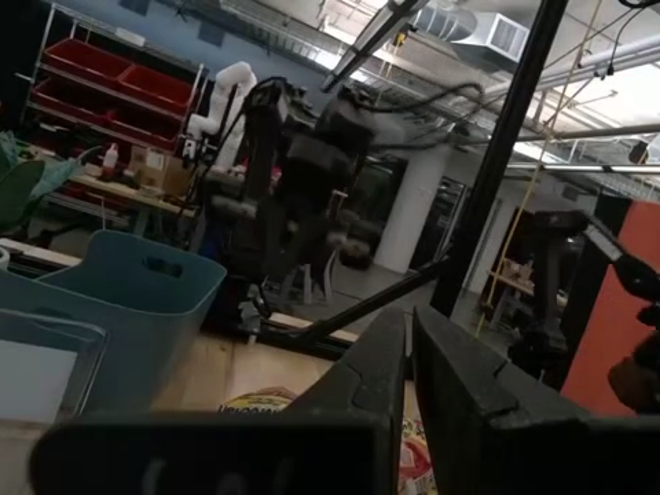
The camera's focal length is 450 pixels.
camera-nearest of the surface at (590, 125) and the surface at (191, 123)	the surface at (191, 123)
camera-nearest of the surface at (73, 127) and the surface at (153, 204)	the surface at (153, 204)
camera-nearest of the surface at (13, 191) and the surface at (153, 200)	the surface at (13, 191)
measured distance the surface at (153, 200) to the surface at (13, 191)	2.11 m
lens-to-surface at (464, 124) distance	4.61 m
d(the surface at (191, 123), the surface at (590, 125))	3.87 m
